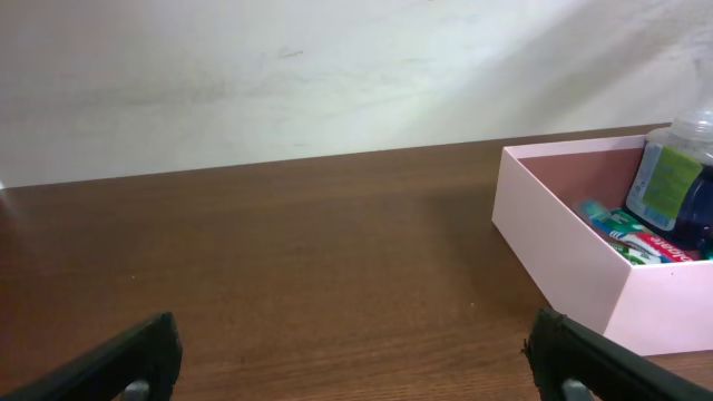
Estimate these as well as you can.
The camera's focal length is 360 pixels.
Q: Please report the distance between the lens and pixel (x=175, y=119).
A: 58.0 cm
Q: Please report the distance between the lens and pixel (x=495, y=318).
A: 30.8 cm
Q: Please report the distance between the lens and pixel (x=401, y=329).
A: 30.5 cm
